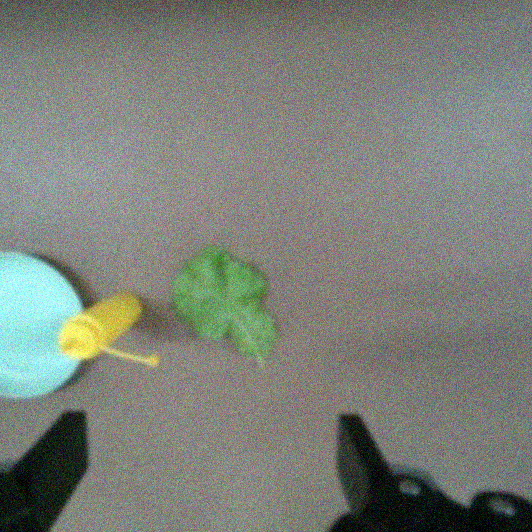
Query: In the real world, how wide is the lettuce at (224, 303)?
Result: roughly 145 millimetres
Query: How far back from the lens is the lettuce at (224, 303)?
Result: roughly 558 millimetres
